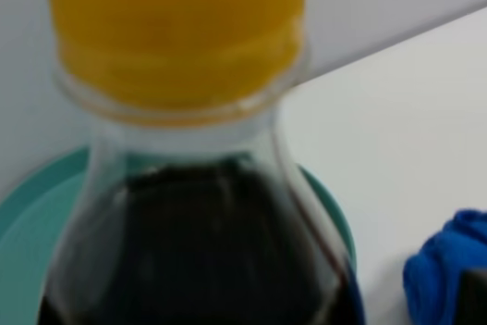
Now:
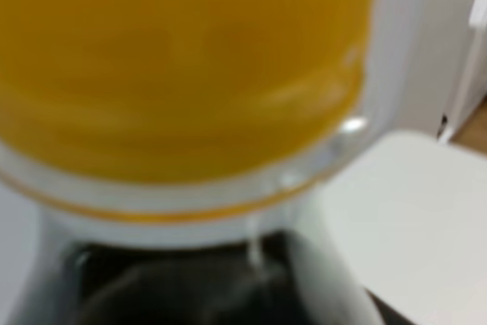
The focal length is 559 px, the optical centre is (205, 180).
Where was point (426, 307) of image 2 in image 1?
out of view
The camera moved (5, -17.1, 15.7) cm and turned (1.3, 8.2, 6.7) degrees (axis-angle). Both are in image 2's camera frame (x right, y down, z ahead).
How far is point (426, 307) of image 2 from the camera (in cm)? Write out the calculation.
Match in image 1: out of view, so can't triangulate
Depth by eye ≈ 36.0 cm
